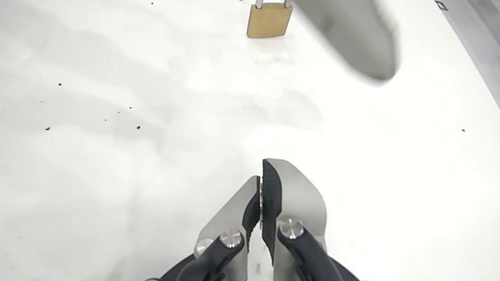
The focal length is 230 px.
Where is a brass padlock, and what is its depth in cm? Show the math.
Location: (268, 21)
Edges: (255, 2), (291, 14)
Size in the image = √((291 - 255)² + (14 - 2)²) = 38 px
Real size ≈ 4.0 cm
Distance from the camera = focal length × real size / size in the image = 230 × 4.0 / 38 = 24.2 cm
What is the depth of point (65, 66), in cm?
20.6
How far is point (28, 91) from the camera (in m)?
0.19
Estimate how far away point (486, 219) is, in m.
0.21
